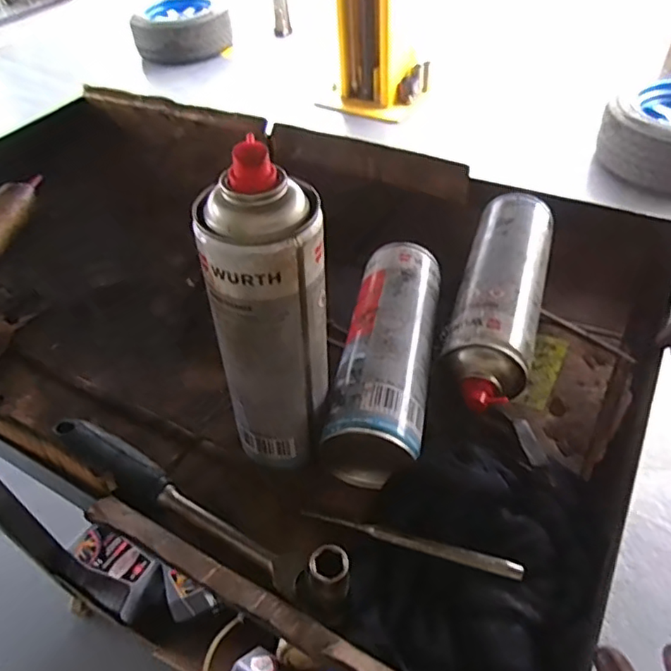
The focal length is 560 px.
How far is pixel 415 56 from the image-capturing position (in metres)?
2.356

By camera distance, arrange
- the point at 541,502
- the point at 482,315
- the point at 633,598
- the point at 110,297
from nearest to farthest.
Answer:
1. the point at 541,502
2. the point at 482,315
3. the point at 110,297
4. the point at 633,598

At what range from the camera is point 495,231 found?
18.93 inches

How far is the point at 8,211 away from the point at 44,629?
1.275 metres

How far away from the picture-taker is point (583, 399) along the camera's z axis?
41.8 centimetres

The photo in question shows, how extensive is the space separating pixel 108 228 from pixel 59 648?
4.360 feet

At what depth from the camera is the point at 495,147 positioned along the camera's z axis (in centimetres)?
256.1

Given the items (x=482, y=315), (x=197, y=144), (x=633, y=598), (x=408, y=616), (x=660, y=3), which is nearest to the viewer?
(x=408, y=616)

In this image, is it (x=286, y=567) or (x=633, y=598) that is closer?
(x=286, y=567)

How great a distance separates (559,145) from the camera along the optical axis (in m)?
2.507

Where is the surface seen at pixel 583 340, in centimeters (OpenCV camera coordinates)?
(20.2, 0.4, 45.7)

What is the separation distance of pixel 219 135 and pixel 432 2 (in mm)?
1897

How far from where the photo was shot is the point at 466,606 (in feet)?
1.010

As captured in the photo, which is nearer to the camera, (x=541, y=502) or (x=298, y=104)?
(x=541, y=502)

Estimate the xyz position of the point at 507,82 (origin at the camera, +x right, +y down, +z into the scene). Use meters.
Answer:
(0.729, -1.072, 2.376)

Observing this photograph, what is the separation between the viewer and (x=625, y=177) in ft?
6.432

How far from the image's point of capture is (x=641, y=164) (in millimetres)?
1910

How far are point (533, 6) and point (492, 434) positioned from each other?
2.297m

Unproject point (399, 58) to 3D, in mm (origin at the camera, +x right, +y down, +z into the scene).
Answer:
(266, -1145, 2318)

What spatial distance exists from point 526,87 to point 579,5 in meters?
0.350

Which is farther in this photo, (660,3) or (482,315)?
(660,3)

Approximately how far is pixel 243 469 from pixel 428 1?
2307 millimetres

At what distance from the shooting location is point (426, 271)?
0.451 meters
